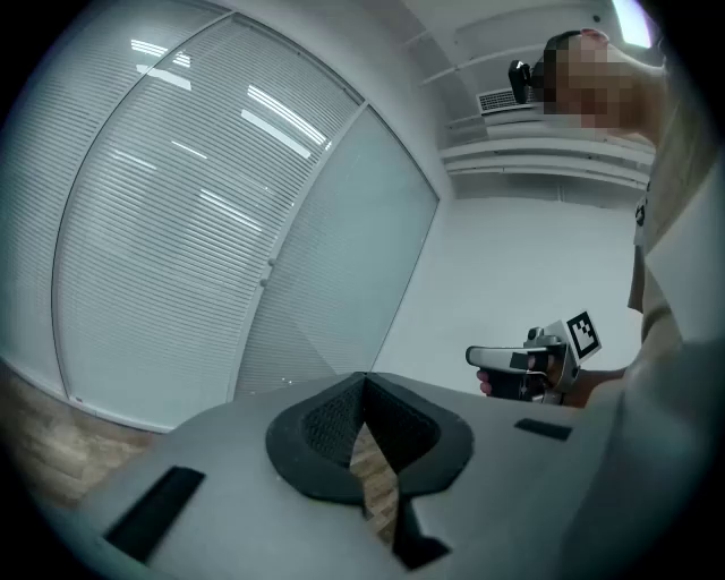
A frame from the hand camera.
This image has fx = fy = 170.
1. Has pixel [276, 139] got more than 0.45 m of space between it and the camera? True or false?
true
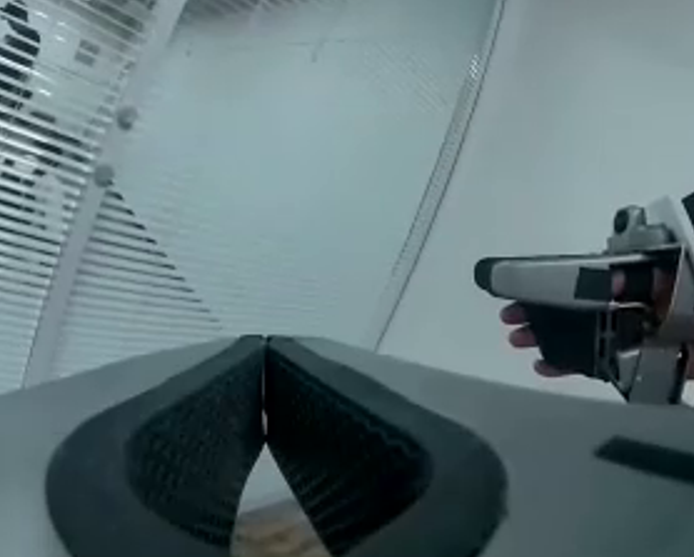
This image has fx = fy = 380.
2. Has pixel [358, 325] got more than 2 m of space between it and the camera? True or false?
false
